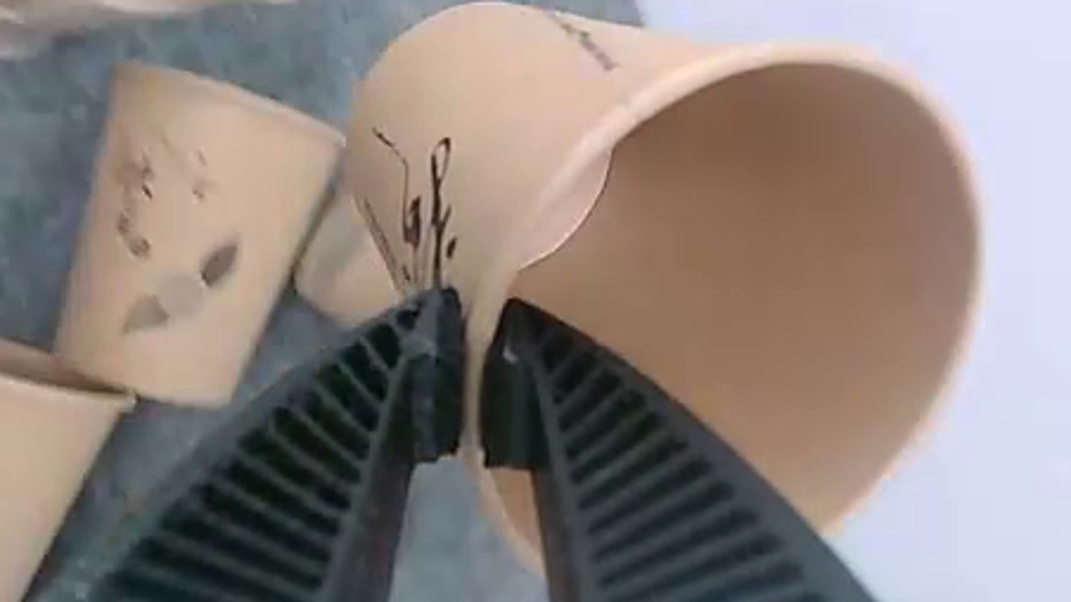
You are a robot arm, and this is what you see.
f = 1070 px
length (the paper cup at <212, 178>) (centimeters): 8.7
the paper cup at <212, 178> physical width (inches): 2.3
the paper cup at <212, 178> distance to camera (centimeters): 29.8
